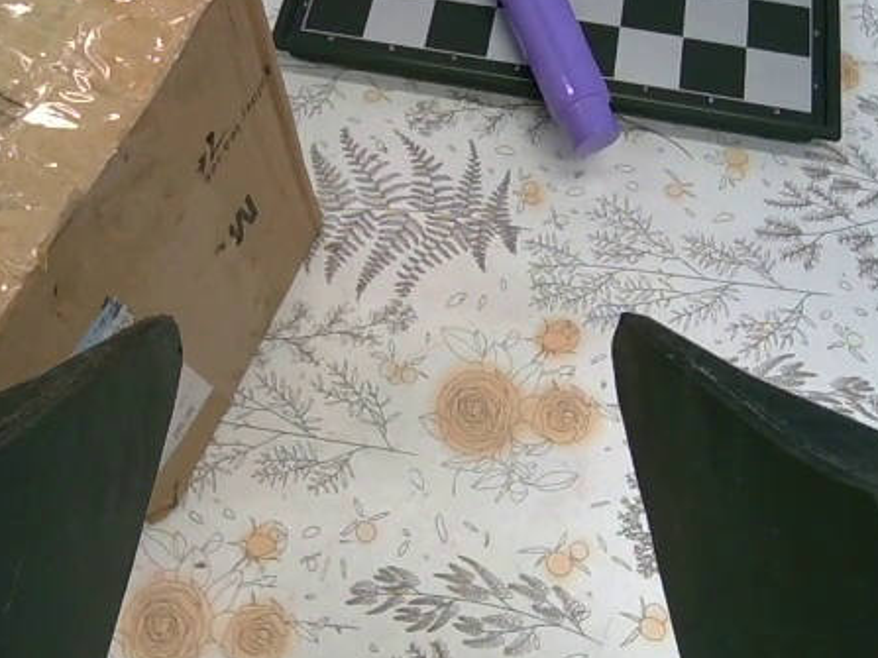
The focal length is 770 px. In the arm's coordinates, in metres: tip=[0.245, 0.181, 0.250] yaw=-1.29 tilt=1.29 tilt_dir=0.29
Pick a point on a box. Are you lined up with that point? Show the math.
Box: at (34, 122)
Where the gripper would land if lowered vertically: (421, 478)
Gap right in the picture: about -0.091 m
Gap up in the picture: about 0.060 m
Picture right, in the arm's axes = (cos(yaw), sin(yaw)) = (cos(-1.29), sin(-1.29)) = (0.277, -0.961)
Picture up, in the arm's axes = (-sin(yaw), cos(yaw)) = (0.961, 0.277)
Move = gap right * picture right + gap up * picture up = -0.091 * (0.277, -0.961) + 0.060 * (0.961, 0.277) = (0.032, 0.104) m
Goal = tip + move = (0.245, 0.181) + (0.032, 0.104) = (0.277, 0.285) m
Distance to move = sqrt(0.032^2 + 0.104^2) = 0.109 m
Lined up (within 0.02 m)? 0.109 >= 0.02, so no
